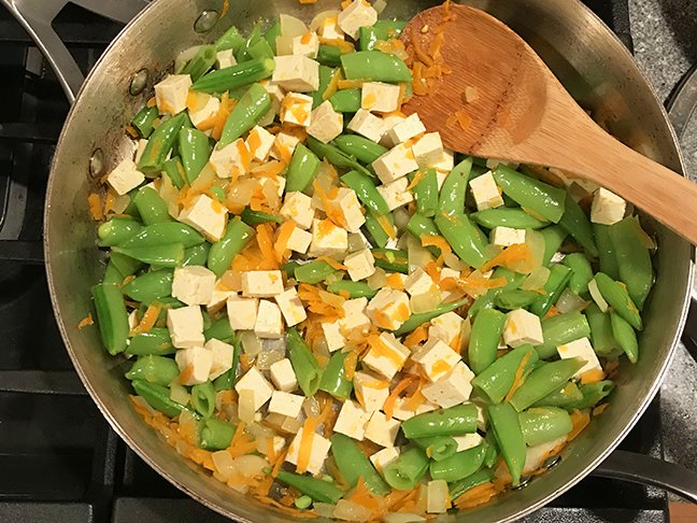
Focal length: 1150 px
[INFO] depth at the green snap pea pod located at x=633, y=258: 554 millimeters
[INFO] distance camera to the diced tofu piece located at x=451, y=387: 528 millimeters
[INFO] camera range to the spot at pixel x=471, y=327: 551 millimeters
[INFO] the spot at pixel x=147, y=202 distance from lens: 555 millimeters
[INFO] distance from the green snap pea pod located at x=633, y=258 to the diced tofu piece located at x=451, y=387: 111 millimeters
